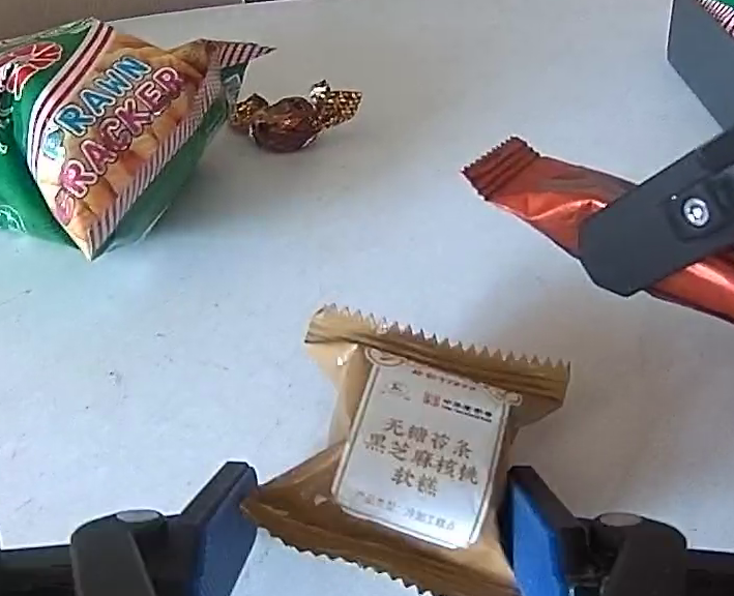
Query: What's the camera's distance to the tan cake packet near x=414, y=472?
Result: 136 mm.
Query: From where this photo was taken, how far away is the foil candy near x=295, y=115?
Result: 283 mm.
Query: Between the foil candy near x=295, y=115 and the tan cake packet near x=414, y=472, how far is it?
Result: 181 mm.
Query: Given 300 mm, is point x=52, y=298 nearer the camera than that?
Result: Yes.
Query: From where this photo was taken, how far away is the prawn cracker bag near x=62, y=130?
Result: 202 mm.
